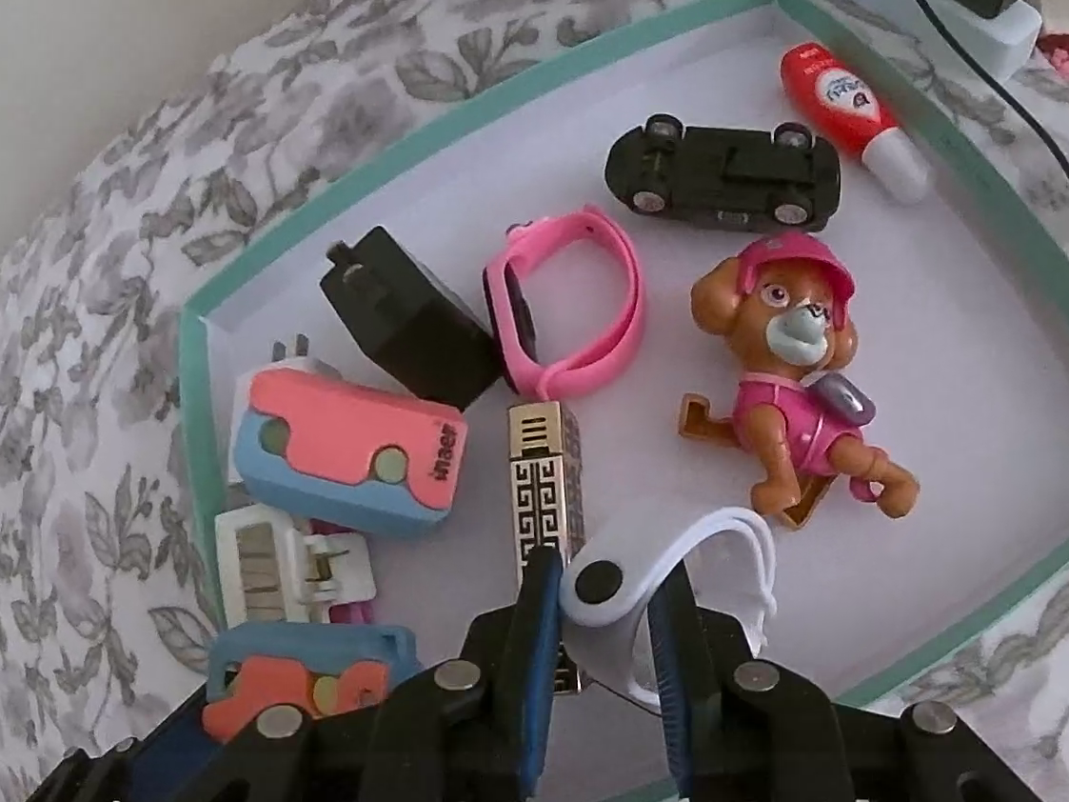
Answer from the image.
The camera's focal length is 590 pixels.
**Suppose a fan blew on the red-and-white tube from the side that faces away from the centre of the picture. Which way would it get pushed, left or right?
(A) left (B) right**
(A)

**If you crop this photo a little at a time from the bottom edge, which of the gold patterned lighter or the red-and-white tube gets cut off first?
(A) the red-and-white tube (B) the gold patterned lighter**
(B)

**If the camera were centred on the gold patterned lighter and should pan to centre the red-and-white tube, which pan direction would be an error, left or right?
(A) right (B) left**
(B)

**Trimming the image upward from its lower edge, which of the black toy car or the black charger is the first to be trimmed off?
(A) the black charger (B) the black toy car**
(A)

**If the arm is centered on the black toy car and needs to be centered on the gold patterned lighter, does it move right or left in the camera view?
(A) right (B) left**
(B)

